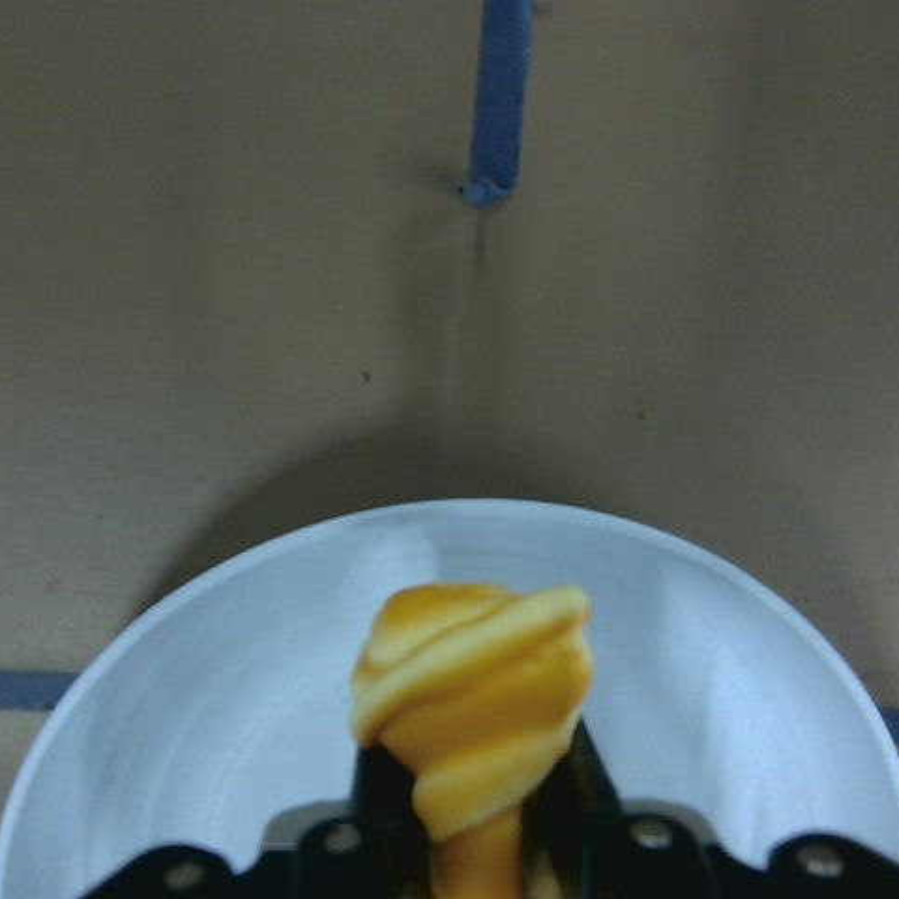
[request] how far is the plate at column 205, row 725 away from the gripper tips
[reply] 68mm.
